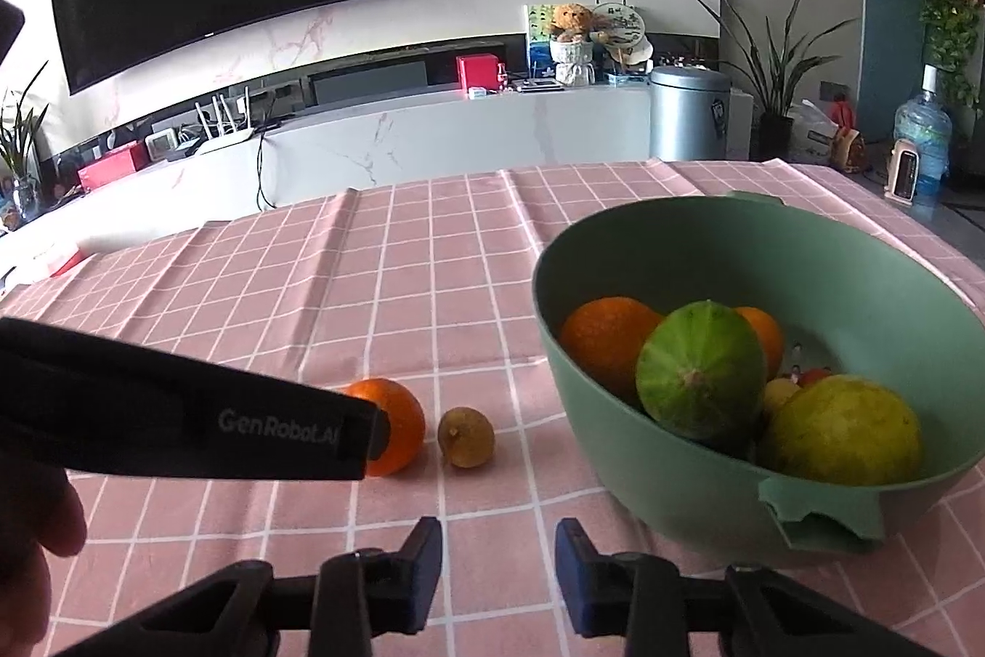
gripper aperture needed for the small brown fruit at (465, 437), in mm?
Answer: 23
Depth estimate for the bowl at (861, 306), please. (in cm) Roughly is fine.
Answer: 23
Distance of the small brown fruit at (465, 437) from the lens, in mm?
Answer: 222
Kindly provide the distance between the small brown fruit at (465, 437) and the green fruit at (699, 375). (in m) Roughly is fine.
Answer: 0.13
